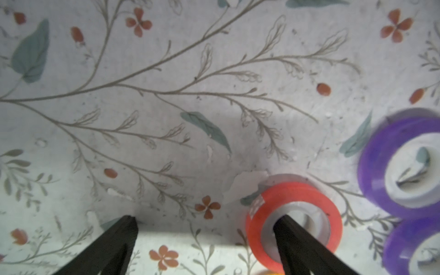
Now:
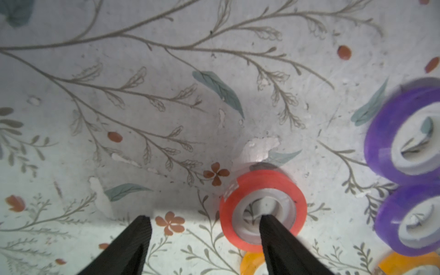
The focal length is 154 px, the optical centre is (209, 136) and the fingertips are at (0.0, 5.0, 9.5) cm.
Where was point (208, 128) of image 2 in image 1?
[197, 163]
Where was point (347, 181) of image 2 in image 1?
[344, 213]
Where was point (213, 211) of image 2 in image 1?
[207, 245]
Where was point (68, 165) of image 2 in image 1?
[68, 200]
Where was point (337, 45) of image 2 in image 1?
[315, 83]
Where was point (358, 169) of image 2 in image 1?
[355, 200]
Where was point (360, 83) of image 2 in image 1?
[343, 116]
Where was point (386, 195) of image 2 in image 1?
[391, 228]
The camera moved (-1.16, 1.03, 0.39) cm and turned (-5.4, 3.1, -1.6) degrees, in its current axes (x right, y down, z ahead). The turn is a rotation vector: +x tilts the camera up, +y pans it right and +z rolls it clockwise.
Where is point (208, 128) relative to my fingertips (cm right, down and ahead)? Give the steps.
Same point in image 1: (197, 163)
Lens distortion: small
Without the rotation = (197, 163) rotated by (5.4, -3.1, 1.6) degrees = (188, 148)
Disparity in x = 188 - 208 = -20 px
Pixels from centre = 188 - 209 = -21 px
Depth = (focal length * move right - pixels from centre * move ahead) / disparity = (154 * (-1.16) - (-21) * 0.39) / (-20) = (-178.64 - (-8.19)) / (-20) = -170.45 / (-20) = 8.5 cm
Right of the camera = (x - centre x) * depth / focal length = (208 - 209) * 8.5 / 154 = -0.1 cm
Down from the camera = (y - centre y) * depth / focal length = (128 - 136) * 8.5 / 154 = -0.4 cm
From the fingertips = (right, down, depth) - fingertips = (-0.1, -0.4, 8.5) - (0.0, 5.0, 9.5) = (-0.1, -5.4, -1.0) cm
Between the fingers? no
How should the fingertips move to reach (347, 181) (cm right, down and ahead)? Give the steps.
Same point in image 1: (344, 213)
Lens distortion: small
Without the rotation = (344, 213) rotated by (5.4, -3.1, 1.6) degrees = (323, 196)
Disparity in x = 323 - 347 = -24 px
Pixels from centre = 323 - 209 = 114 px
Depth = (focal length * move right - pixels from centre * move ahead) / disparity = (154 * (-1.16) - 114 * 0.39) / (-24) = (-178.64 - 44.46) / (-24) = -223.1 / (-24) = 9.3 cm
Right of the camera = (x - centre x) * depth / focal length = (347 - 209) * 9.3 / 154 = 8.3 cm
Down from the camera = (y - centre y) * depth / focal length = (181 - 136) * 9.3 / 154 = 2.7 cm
From the fingertips = (right, down, depth) - fingertips = (8.3, 2.7, 9.3) - (0.0, 5.0, 9.5) = (8.3, -2.3, -0.2) cm
Between the fingers? no
